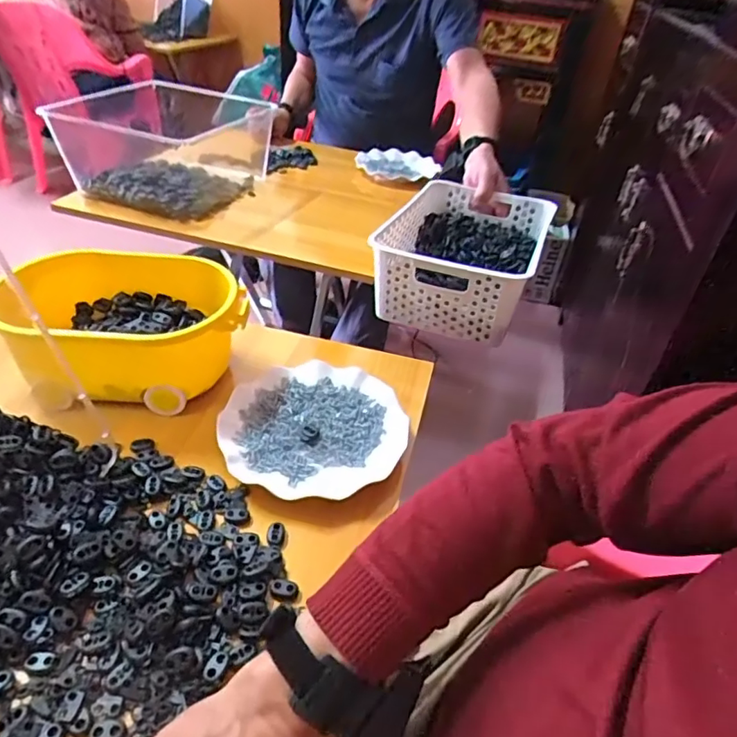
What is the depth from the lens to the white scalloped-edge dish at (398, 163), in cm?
124.7
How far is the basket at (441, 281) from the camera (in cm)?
77.9
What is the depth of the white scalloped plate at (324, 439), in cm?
54.7
